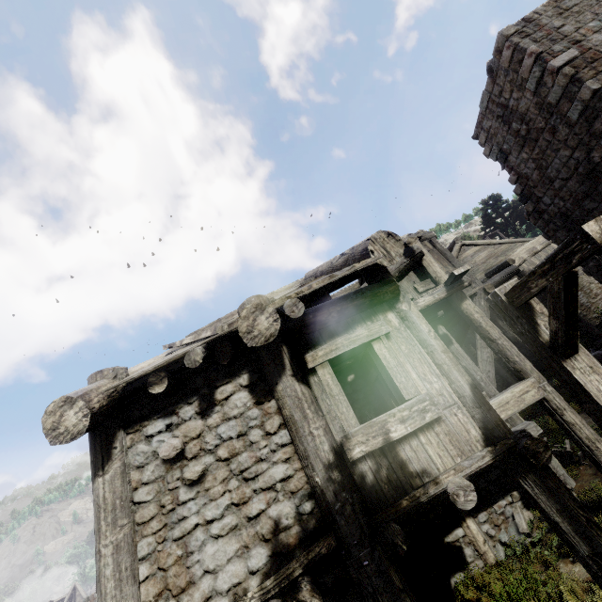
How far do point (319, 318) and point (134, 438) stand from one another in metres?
3.12

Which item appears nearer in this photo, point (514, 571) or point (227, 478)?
point (227, 478)

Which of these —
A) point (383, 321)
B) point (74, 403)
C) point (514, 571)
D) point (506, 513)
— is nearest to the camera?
point (74, 403)

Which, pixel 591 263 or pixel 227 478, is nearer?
pixel 227 478

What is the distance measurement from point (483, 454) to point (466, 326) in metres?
7.82

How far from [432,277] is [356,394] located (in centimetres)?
391

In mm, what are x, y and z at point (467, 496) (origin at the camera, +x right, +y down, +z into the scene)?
(1907, 2242, 3457)

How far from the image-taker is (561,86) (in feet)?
29.1

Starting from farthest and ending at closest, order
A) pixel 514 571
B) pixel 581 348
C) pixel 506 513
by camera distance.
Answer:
pixel 506 513 > pixel 514 571 > pixel 581 348

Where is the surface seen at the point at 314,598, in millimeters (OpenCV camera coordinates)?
(136, 2977, 3010)

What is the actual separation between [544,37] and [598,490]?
1246 cm

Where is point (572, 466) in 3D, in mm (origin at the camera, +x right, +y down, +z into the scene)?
(7103, 4321, 7879)

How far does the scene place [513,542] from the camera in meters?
6.82

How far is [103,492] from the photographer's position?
3.72m

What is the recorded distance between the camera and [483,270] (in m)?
18.8

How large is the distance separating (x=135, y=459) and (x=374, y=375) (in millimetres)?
5431

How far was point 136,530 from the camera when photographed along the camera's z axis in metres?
3.63

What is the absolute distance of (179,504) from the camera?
3727mm

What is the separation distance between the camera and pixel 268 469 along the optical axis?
381 centimetres

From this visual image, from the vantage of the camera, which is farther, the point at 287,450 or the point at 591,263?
the point at 591,263

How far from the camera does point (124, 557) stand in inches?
135

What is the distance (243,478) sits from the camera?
12.5ft

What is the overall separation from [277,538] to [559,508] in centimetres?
320
